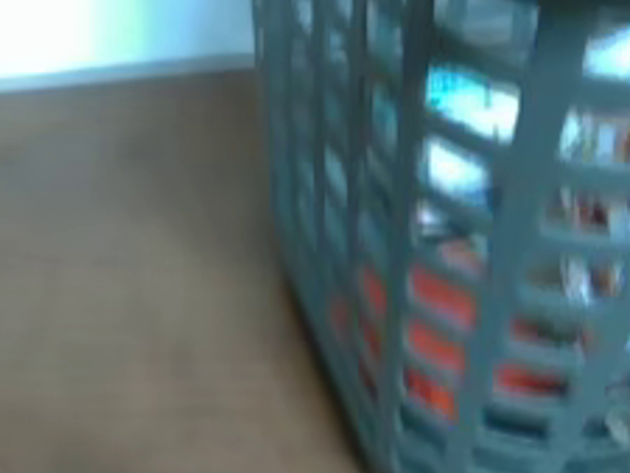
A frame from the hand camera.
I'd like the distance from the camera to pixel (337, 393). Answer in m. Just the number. 0.43
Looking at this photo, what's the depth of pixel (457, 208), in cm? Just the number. 24
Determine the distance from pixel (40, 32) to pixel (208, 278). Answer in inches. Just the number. 10
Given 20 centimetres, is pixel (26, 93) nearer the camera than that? Nope.
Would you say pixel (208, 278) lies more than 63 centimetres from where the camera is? Nope.
